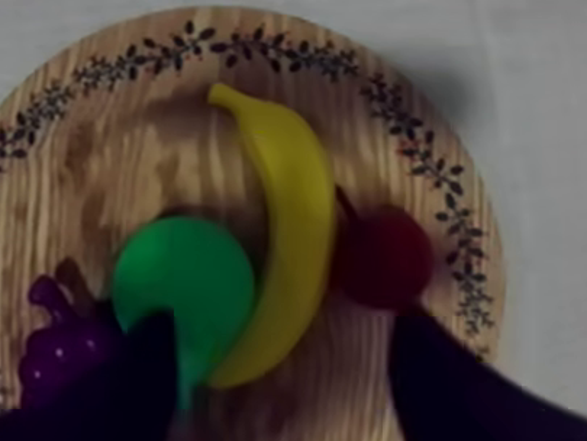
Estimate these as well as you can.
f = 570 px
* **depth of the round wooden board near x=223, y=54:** 283 millimetres
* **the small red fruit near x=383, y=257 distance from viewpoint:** 259 millimetres
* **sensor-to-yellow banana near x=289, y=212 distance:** 261 millimetres
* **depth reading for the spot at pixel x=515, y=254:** 304 millimetres
